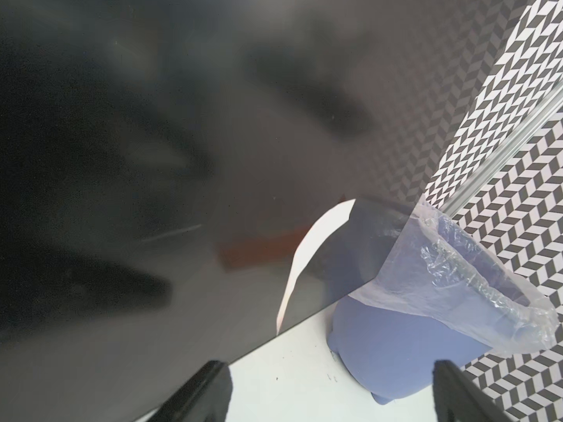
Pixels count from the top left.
Is the blue bin at column 407, row 345 less than 20 centimetres from where the fingers end? Reply YES or NO.

NO

